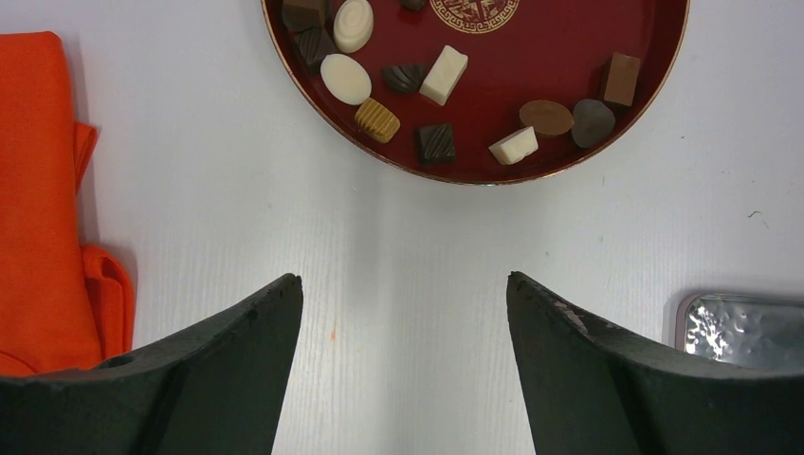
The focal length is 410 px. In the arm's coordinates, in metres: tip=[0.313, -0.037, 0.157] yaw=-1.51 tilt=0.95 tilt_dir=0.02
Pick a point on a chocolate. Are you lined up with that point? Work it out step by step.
Chocolate: at (444, 75)
Spot straight below the gripper: (396, 268)
Error right in the picture ≈ 0.034 m
Error up in the picture ≈ 0.133 m
Picture right, in the arm's axes = (cos(yaw), sin(yaw)) = (cos(-1.51), sin(-1.51)) = (0.061, -0.998)
Picture up, in the arm's axes = (-sin(yaw), cos(yaw)) = (0.998, 0.061)
Move = error right * picture right + error up * picture up = 0.034 * (0.061, -0.998) + 0.133 * (0.998, 0.061) = (0.135, -0.026) m
New position = tip + move = (0.313, -0.037) + (0.135, -0.026) = (0.448, -0.063) m
Length of the move = sqrt(0.135^2 + (-0.026)^2) = 0.137 m
Lined up (within 0.02 m)? 0.137 >= 0.02, so no
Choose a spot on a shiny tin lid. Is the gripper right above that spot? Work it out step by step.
Shiny tin lid: at (749, 327)
Spot straight below the gripper: (396, 268)
Error right in the picture ≈ 0.268 m
Error up in the picture ≈ -0.048 m
Picture right, in the arm's axes = (cos(yaw), sin(yaw)) = (cos(-1.51), sin(-1.51)) = (0.061, -0.998)
Picture up, in the arm's axes = (-sin(yaw), cos(yaw)) = (0.998, 0.061)
Move = error right * picture right + error up * picture up = 0.268 * (0.061, -0.998) + (-0.048) * (0.998, 0.061) = (-0.032, -0.270) m
New position = tip + move = (0.313, -0.037) + (-0.032, -0.270) = (0.281, -0.307) m
Length of the move = sqrt((-0.032)^2 + (-0.270)^2) = 0.272 m
Lined up (within 0.02 m)? 0.272 >= 0.02, so no
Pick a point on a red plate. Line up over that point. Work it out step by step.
Red plate: at (560, 48)
Spot straight below the gripper: (396, 268)
Error right in the picture ≈ 0.125 m
Error up in the picture ≈ 0.162 m
Picture right, in the arm's axes = (cos(yaw), sin(yaw)) = (cos(-1.51), sin(-1.51)) = (0.061, -0.998)
Picture up, in the arm's axes = (-sin(yaw), cos(yaw)) = (0.998, 0.061)
Move = error right * picture right + error up * picture up = 0.125 * (0.061, -0.998) + 0.162 * (0.998, 0.061) = (0.169, -0.115) m
New position = tip + move = (0.313, -0.037) + (0.169, -0.115) = (0.482, -0.152) m
Length of the move = sqrt(0.169^2 + (-0.115)^2) = 0.204 m
Lined up before the move (within 0.02 m)? 0.204 >= 0.02, so no
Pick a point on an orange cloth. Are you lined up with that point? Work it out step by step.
Orange cloth: at (42, 190)
Spot straight below the gripper: (396, 268)
Error right in the picture ≈ -0.228 m
Error up in the picture ≈ 0.054 m
Picture right, in the arm's axes = (cos(yaw), sin(yaw)) = (cos(-1.51), sin(-1.51)) = (0.061, -0.998)
Picture up, in the arm's axes = (-sin(yaw), cos(yaw)) = (0.998, 0.061)
Move = error right * picture right + error up * picture up = -0.228 * (0.061, -0.998) + 0.054 * (0.998, 0.061) = (0.040, 0.231) m
New position = tip + move = (0.313, -0.037) + (0.040, 0.231) = (0.353, 0.194) m
Length of the move = sqrt(0.040^2 + 0.231^2) = 0.234 m
Lined up (within 0.02 m)? 0.234 >= 0.02, so no
